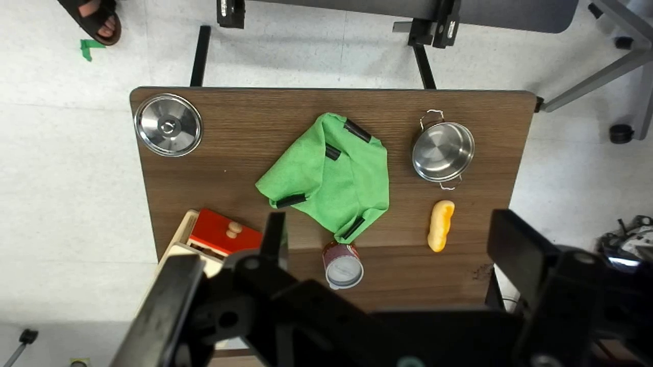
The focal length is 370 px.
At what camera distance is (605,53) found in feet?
4.500

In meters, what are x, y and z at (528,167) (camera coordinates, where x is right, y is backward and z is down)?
(0.854, -1.589, -0.074)

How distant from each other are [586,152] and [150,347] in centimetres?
188.4

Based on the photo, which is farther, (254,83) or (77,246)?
(77,246)

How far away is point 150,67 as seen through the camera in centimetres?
124.3

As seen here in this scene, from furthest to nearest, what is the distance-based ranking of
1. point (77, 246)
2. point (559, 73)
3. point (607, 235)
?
point (607, 235) → point (77, 246) → point (559, 73)

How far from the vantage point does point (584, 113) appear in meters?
1.503

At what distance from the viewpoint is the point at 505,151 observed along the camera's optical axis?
62.8 centimetres

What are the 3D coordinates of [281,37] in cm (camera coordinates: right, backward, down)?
(-15.3, -124.7, -49.2)

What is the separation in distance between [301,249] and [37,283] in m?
1.501

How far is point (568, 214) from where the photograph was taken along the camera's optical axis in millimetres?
1707

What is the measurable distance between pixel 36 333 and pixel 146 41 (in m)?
1.408

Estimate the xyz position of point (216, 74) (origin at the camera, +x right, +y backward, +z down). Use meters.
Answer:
(-0.377, -1.275, -0.376)

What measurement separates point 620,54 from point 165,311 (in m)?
1.774

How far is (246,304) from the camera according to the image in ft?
0.359

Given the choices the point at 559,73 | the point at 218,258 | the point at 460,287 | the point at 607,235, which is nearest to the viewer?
the point at 218,258

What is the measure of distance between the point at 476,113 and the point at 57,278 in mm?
1753

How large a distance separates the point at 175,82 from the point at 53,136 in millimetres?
483

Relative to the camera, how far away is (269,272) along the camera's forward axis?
113 mm

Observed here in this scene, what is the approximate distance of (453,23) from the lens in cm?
56.5

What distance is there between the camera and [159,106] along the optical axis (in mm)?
554

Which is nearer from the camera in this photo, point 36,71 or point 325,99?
point 325,99

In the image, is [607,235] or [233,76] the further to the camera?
[607,235]
